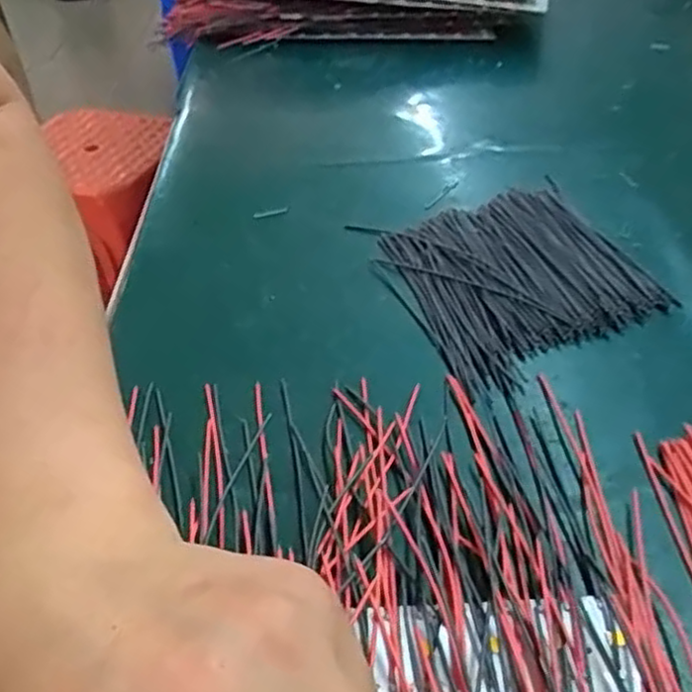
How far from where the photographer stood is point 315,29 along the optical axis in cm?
68.5

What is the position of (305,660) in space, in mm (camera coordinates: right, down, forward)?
(-8, 63, 140)

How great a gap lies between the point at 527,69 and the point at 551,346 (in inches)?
15.79

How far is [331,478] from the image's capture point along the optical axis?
27.4 centimetres

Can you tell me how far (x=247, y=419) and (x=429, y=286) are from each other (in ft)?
0.41

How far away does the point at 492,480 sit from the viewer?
0.27 m

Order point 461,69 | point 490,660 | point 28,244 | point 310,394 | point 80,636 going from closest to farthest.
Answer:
point 80,636 < point 490,660 < point 28,244 < point 310,394 < point 461,69

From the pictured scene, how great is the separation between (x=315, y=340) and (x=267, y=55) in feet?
1.38

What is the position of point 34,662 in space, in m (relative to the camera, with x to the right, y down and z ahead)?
(-0.061, 0.062, 0.137)

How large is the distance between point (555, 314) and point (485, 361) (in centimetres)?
4.7

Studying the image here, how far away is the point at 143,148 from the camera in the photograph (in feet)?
4.19

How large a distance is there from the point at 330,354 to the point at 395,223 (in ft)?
0.41

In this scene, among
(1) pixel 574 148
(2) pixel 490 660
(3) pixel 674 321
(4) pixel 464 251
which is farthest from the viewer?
(1) pixel 574 148

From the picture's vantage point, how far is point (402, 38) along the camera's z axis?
2.273 ft

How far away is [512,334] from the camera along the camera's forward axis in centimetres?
33.7

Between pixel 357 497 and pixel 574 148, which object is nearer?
pixel 357 497

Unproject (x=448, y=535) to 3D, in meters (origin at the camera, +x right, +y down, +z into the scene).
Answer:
(0.036, 0.066, 0.248)

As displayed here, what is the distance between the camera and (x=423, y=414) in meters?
0.30

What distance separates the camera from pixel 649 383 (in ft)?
1.03

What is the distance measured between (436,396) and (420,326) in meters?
0.05

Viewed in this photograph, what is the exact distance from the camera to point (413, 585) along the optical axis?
0.23 metres

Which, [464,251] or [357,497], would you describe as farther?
[464,251]

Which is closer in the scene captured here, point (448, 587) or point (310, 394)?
point (448, 587)
